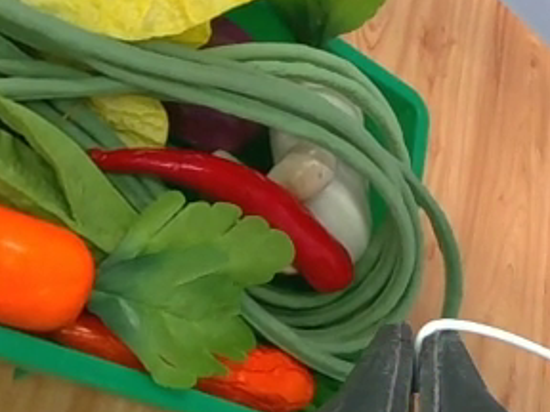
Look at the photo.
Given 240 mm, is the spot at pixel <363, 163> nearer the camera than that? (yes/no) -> no
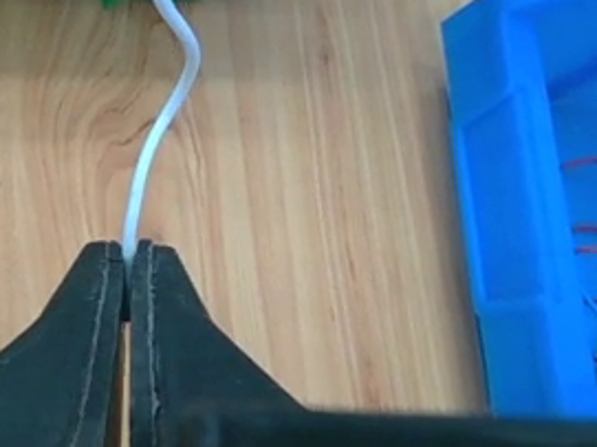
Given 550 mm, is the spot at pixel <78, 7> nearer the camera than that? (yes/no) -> yes
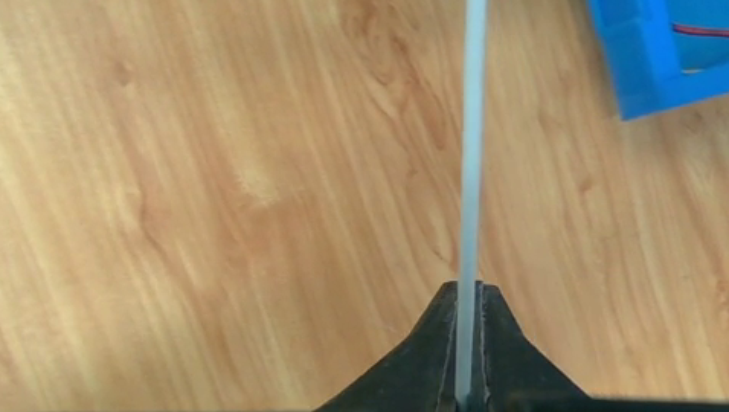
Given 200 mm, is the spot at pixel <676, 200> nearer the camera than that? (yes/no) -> no
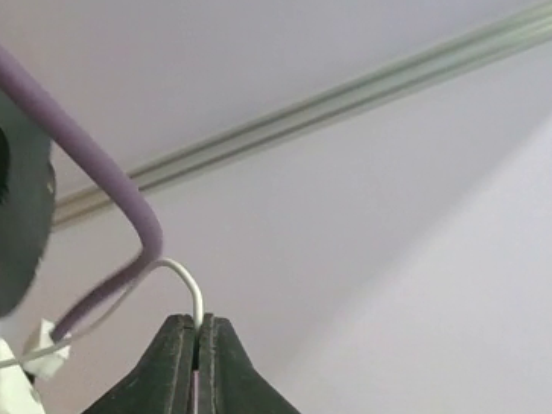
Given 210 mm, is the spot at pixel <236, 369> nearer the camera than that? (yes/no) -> yes
